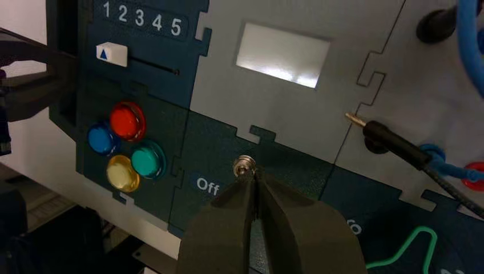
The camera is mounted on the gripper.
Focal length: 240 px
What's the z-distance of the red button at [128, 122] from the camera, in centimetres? Around 18 centimetres.
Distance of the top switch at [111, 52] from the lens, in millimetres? Somewhere near 163 millimetres.
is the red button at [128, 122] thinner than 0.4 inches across no
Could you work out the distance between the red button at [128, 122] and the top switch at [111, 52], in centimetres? 5 centimetres or so.
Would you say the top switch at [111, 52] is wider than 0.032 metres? no
